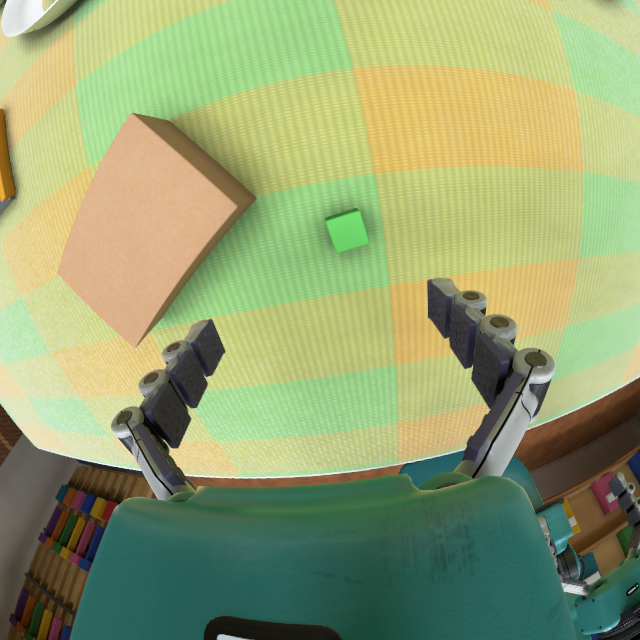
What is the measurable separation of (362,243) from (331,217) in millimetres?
43

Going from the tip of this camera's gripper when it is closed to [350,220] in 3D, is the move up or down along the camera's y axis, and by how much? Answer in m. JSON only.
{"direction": "up", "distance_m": 0.100}

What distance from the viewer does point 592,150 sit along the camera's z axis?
220 mm

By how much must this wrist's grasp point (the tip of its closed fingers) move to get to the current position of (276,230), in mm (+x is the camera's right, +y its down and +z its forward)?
(-49, -99, 157)

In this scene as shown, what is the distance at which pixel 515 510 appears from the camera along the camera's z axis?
0.093 feet

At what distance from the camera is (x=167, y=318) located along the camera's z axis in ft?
1.193

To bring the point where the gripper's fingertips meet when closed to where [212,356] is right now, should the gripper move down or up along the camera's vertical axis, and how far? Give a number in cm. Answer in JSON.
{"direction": "down", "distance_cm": 2.1}

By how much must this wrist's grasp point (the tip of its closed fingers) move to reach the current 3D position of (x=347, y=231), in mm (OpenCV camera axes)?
(29, -90, 133)

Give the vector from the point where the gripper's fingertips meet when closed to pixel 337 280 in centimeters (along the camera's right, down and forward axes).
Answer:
(2.1, -4.6, 18.6)

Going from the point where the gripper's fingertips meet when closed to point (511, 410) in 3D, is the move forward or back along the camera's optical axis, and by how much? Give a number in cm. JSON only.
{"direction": "back", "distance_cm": 9.0}

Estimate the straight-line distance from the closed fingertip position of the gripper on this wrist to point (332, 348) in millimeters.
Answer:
238

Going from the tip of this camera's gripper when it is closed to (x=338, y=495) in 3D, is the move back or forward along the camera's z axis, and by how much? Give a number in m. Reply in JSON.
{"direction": "back", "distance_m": 0.106}

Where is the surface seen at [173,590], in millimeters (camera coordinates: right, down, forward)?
(-22, 42, 25)

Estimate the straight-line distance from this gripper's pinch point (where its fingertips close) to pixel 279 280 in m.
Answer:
0.198

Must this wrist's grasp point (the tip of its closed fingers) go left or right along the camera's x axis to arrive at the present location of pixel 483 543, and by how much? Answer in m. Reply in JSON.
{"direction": "right", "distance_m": 0.023}

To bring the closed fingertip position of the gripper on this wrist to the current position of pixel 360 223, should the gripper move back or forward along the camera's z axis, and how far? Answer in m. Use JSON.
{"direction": "forward", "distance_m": 0.129}

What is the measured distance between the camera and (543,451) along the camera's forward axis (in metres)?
1.980

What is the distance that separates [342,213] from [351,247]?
0.125 feet

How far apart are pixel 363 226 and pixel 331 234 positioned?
1.35 inches

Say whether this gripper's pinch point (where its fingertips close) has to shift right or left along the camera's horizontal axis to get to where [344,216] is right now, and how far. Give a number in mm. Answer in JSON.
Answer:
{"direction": "right", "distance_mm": 25}
